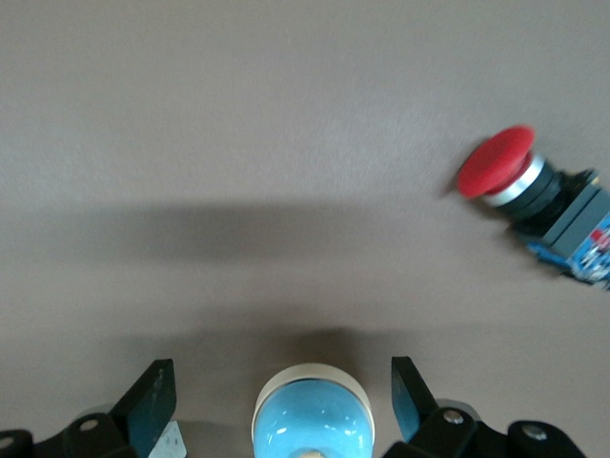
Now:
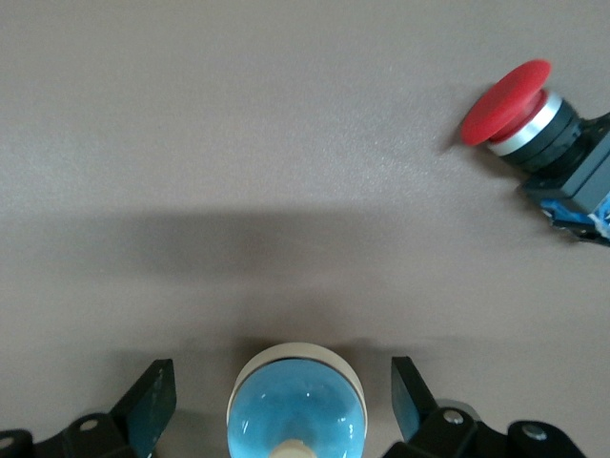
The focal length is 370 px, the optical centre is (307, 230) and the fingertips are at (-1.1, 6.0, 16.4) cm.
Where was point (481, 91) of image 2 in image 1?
[477, 143]
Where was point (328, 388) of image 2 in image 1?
[339, 405]
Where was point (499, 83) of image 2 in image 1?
[491, 141]
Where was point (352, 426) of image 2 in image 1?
[361, 437]
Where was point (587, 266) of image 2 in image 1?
[566, 298]
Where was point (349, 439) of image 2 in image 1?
[359, 449]
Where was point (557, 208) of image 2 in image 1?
[540, 250]
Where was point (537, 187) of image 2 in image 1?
[523, 232]
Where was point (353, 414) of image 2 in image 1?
[361, 425]
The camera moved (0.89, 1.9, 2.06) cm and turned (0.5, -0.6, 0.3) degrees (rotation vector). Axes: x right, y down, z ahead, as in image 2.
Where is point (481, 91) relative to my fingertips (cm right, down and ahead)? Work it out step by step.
Same point in image 1: (477, 143)
Lens distortion: small
With the camera's turn undone = (477, 143) rotated by (-0.5, 0.6, -0.3) degrees = (481, 145)
Disparity in y = 145 - 91 = 54 px
Pixels from centre = 145 - 230 = -85 px
Depth = (focal length * move down - pixels from centre * move ahead) / disparity = (370 * 1.9 - (-85) * 2.06) / 54 = (703 - (-175.1)) / 54 = 878.1 / 54 = 16.3 cm
Right of the camera ≈ 7.8 cm
Down from the camera ≈ -6.2 cm
Offset = (right, down, depth) - fingertips = (7.8, -6.2, 16.3) - (-1.1, 6.0, 16.4) = (8.9, -12.2, -0.1) cm
Would closing now pinch that exact spot? no
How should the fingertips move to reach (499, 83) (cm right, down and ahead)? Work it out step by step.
Same point in image 1: (491, 141)
Lens distortion: small
With the camera's turn undone = (491, 141) rotated by (-0.5, 0.6, -0.3) degrees = (495, 143)
Disparity in y = 143 - 83 = 60 px
Pixels from centre = 143 - 230 = -87 px
Depth = (focal length * move down - pixels from centre * move ahead) / disparity = (370 * 1.9 - (-87) * 2.06) / 60 = (703 - (-179.22)) / 60 = 882.22 / 60 = 14.7 cm
Right of the camera ≈ 7.8 cm
Down from the camera ≈ -5.9 cm
Offset = (right, down, depth) - fingertips = (7.8, -5.9, 14.7) - (-1.1, 6.0, 16.4) = (8.9, -11.9, -1.7) cm
Would closing now pinch that exact spot? no
